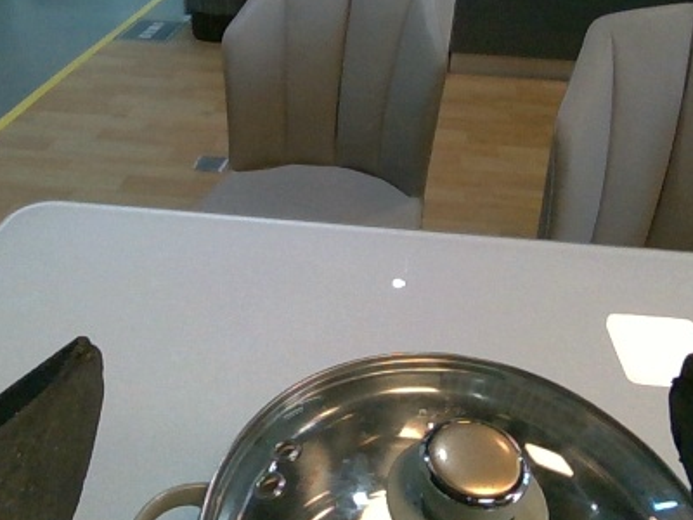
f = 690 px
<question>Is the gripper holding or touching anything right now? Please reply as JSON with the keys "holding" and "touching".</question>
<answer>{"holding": null, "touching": null}</answer>
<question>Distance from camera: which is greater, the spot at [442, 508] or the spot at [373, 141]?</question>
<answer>spot at [373, 141]</answer>
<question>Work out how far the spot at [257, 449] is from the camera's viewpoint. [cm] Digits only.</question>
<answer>37.2</answer>
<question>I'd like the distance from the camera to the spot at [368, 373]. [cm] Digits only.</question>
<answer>40.8</answer>
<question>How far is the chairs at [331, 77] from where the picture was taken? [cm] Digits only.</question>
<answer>155.6</answer>
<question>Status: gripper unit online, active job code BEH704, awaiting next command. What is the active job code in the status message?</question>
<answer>The active job code is BEH704.</answer>
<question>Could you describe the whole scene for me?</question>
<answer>A pot with a clear glass lid and a shiny rounded knob sits on a glossy white table, with dark gripper fingers at the left and right edges of the view. Behind the table are two upholstered greyish-beige chairs on a light wood floor. A yellow line runs across the floor at the upper left, beside a blue-grey area.</answer>
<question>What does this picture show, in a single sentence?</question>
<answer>A robot gripper's view of a glass-lidded pot on a white table, with padded chairs on the far side.</answer>
